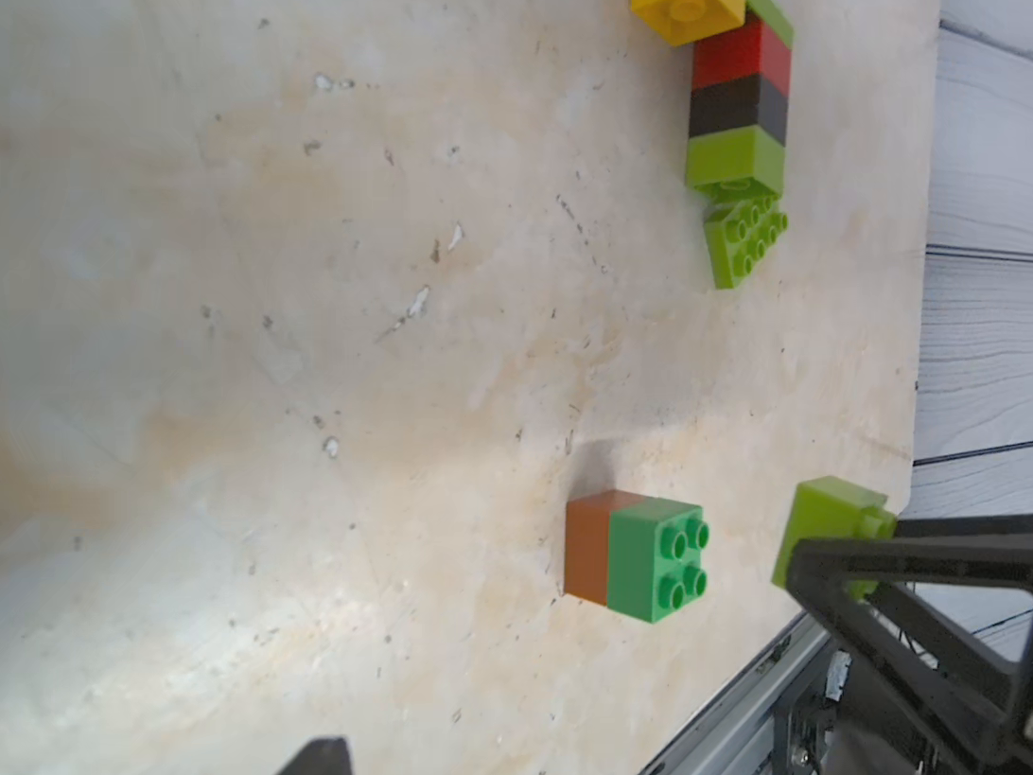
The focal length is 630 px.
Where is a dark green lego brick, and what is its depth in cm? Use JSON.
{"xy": [658, 530], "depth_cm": 20.3}
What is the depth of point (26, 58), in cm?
10.4
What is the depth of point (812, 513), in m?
0.191
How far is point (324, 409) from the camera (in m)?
0.150
